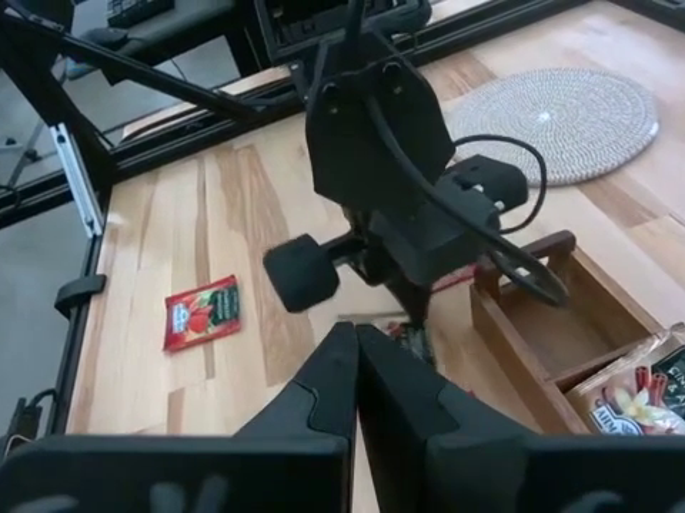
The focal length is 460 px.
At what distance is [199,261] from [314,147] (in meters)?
0.321

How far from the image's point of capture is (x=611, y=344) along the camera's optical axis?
316 mm

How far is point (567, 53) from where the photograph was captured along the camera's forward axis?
576 millimetres

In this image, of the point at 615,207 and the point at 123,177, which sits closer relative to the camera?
the point at 615,207

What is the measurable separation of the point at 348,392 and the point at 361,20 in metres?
0.194

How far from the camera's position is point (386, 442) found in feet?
0.255

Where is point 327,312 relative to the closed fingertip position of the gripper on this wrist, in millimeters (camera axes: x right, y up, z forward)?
(-16, -29, 290)

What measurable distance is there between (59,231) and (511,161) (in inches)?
93.51

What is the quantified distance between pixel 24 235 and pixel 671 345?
2.726 m

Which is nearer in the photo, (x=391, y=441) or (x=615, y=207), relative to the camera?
(x=391, y=441)

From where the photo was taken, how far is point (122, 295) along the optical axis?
1.577ft

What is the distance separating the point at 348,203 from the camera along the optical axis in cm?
22.1

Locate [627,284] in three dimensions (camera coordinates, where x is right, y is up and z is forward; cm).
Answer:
(20.8, -2.1, 35.2)

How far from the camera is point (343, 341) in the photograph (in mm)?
95

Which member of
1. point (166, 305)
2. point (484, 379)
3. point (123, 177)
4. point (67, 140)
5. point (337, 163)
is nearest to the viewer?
point (337, 163)

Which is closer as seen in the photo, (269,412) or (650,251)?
(269,412)

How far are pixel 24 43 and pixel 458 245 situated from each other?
55.4 cm

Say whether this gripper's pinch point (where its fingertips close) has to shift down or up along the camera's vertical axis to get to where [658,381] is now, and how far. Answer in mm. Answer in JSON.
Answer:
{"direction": "down", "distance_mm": 44}

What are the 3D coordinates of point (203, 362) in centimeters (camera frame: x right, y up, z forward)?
(-12.1, -9.2, 39.4)

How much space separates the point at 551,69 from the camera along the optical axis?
1.800 ft

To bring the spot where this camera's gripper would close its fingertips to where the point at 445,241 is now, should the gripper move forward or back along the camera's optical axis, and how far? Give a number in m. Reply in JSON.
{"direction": "forward", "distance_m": 0.148}

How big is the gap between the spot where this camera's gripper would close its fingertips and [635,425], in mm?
209

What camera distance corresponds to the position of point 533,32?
0.632 metres

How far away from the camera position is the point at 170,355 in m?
0.408

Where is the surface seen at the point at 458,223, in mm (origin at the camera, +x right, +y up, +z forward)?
(59, 17, 242)

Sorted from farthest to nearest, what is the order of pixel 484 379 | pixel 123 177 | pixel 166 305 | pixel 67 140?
pixel 123 177 > pixel 67 140 > pixel 166 305 > pixel 484 379

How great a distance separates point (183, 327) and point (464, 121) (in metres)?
0.370
